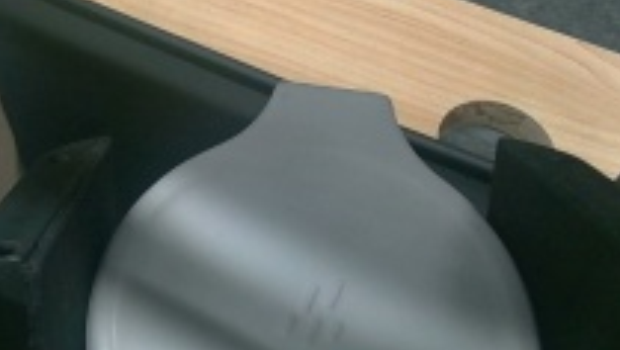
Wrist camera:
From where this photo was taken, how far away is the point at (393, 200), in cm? 7.9
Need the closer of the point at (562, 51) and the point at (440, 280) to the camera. point at (440, 280)
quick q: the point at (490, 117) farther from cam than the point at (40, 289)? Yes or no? yes
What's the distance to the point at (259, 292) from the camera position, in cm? 7.0
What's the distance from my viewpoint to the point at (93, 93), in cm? 29.2
